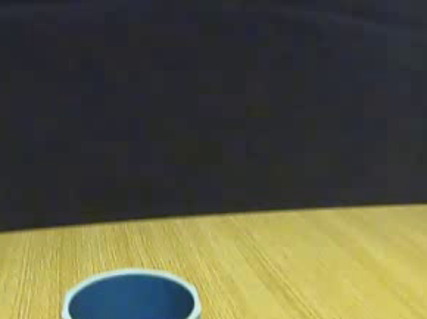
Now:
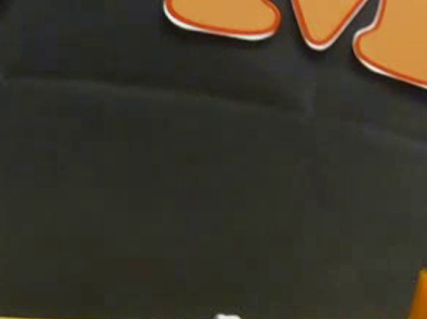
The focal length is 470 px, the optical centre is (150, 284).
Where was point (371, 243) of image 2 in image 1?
[325, 124]
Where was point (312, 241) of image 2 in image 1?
[261, 126]
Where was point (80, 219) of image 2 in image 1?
[27, 132]
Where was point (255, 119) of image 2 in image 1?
[175, 15]
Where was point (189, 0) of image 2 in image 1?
out of view
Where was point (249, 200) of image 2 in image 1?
[185, 92]
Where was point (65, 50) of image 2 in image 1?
out of view
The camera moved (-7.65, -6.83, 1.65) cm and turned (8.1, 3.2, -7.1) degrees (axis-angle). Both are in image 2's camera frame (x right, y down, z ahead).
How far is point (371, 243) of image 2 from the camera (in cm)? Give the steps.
In image 1: (325, 124)
Lens distortion: too large to triangulate
Depth ≈ 58.8 cm
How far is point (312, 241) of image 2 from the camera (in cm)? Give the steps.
In image 1: (261, 126)
Lens distortion: too large to triangulate
Depth ≈ 57.6 cm
